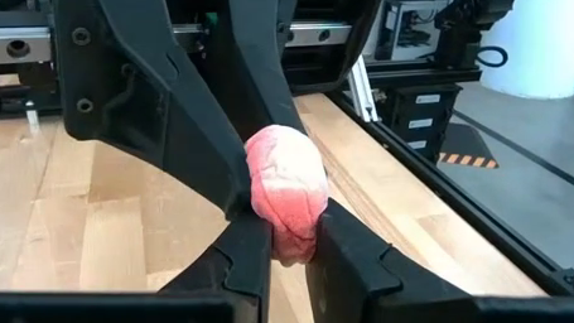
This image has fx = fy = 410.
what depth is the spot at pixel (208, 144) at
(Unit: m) 0.107
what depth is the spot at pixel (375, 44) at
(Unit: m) 3.531
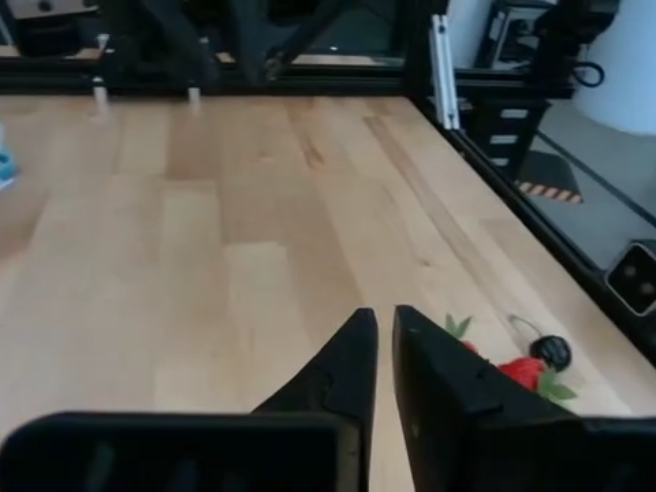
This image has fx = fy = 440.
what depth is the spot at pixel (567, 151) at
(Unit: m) 2.627
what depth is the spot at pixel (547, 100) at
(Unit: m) 0.715
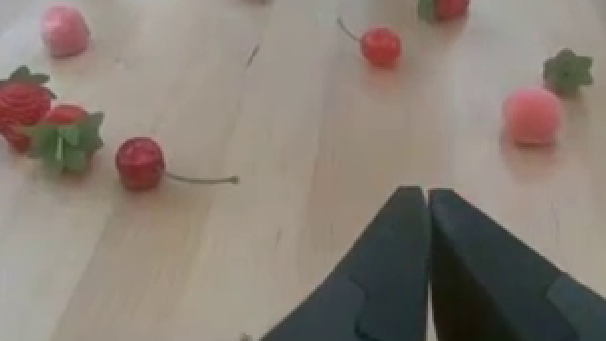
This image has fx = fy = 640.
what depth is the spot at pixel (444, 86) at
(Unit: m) 0.385
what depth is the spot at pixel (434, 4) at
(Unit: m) 0.438
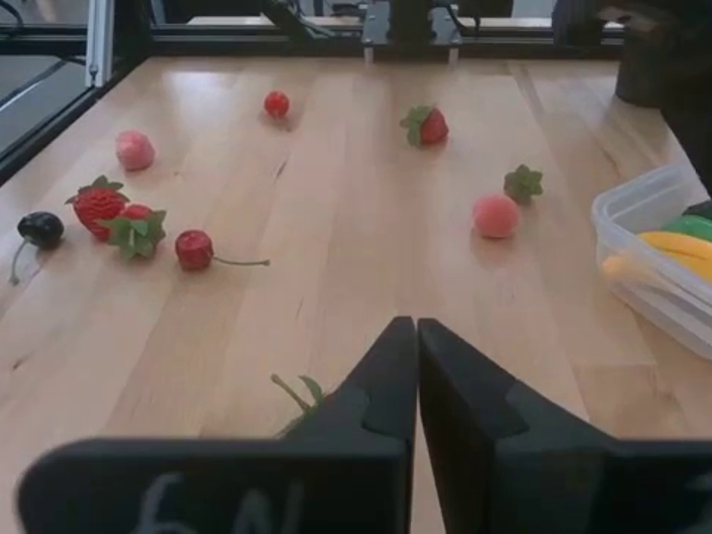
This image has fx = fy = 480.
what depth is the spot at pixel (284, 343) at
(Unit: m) 0.272
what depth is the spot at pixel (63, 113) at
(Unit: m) 0.514
